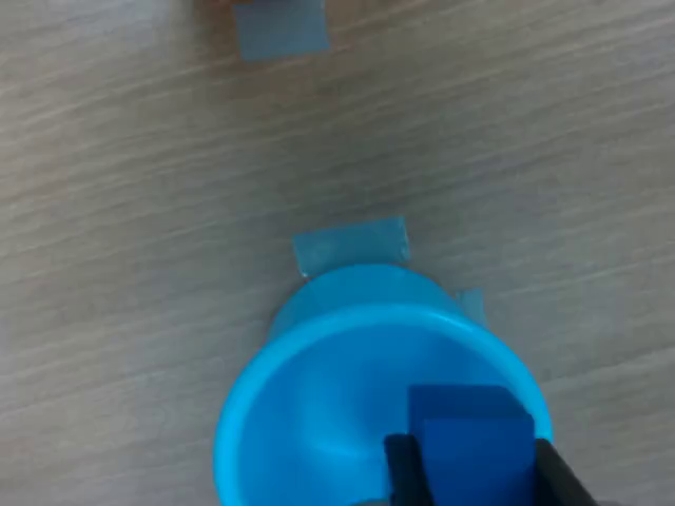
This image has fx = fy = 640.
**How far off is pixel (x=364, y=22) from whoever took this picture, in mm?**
227 mm

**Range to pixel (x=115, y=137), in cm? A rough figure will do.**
24 cm

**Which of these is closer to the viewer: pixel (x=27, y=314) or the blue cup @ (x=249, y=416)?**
The blue cup @ (x=249, y=416)

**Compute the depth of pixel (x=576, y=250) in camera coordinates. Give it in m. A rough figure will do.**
0.25 m

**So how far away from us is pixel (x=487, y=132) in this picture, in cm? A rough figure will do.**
24 cm

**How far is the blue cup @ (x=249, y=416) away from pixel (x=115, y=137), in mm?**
114 mm

